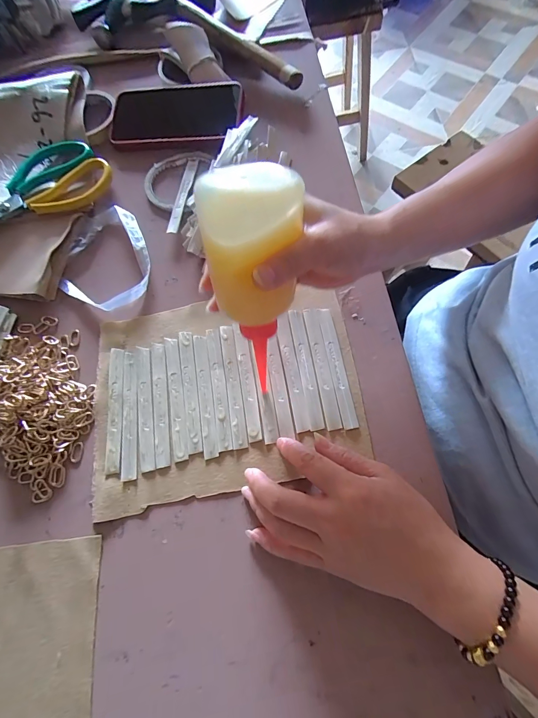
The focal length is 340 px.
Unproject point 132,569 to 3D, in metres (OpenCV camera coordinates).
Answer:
(-0.108, 0.167, 0.269)

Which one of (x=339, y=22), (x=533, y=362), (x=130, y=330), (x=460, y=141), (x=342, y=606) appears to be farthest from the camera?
(x=339, y=22)

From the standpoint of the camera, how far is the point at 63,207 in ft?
1.250

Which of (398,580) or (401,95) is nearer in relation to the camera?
(398,580)

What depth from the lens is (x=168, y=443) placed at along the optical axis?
299mm

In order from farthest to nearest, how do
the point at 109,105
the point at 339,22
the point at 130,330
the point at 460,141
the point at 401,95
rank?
the point at 401,95, the point at 339,22, the point at 460,141, the point at 109,105, the point at 130,330

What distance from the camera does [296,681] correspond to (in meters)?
0.237

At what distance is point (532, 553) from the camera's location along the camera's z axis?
27.9cm

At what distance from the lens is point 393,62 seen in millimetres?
1423

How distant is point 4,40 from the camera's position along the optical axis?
50.0cm

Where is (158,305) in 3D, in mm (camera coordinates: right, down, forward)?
(-113, -55, 349)

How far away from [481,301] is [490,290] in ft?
0.040

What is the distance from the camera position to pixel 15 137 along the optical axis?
1.415ft

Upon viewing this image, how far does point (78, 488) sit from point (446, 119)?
1.684 meters

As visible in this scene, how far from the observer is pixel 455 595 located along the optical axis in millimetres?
212

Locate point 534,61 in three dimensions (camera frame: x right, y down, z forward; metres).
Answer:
(1.034, -1.155, 1.322)

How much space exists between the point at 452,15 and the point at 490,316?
6.377ft

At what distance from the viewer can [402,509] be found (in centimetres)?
22.4

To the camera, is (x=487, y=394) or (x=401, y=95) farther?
(x=401, y=95)

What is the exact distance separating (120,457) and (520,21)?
2230 millimetres

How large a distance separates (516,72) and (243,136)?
1.617 metres

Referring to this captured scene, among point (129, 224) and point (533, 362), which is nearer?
point (533, 362)

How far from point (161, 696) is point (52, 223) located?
44.8cm
